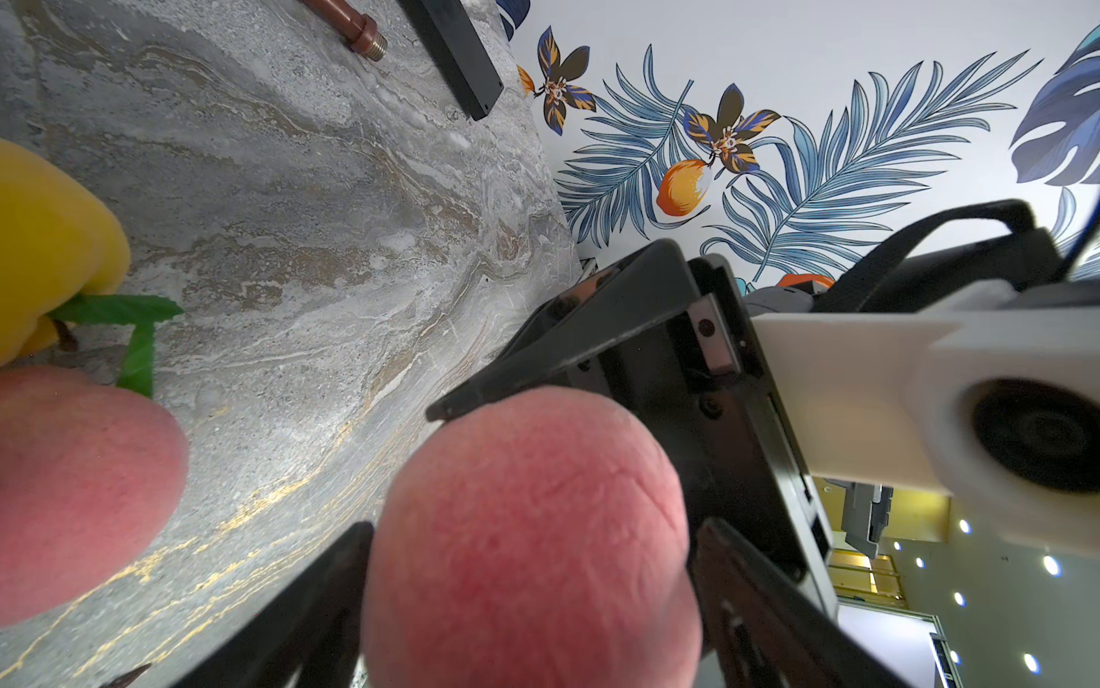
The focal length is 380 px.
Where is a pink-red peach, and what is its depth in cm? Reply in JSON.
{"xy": [529, 583], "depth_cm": 6.6}
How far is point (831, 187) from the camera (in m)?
0.526
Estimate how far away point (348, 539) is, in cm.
7.8
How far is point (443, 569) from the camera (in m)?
0.067
